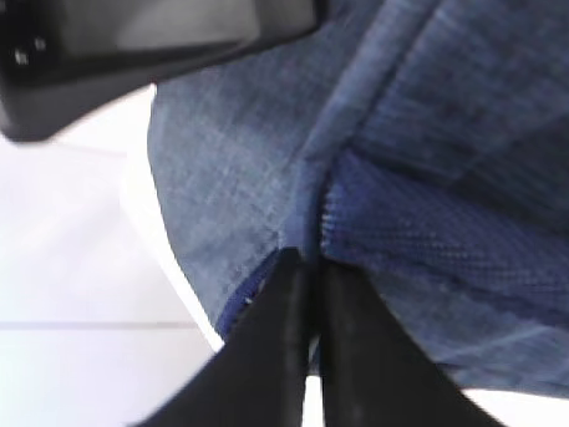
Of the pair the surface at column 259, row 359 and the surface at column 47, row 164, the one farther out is the surface at column 47, row 164.
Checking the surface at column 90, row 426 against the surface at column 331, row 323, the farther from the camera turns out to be the surface at column 90, row 426.
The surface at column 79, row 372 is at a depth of 42.6 inches.
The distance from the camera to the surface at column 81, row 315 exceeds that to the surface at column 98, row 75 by 36.6 inches.
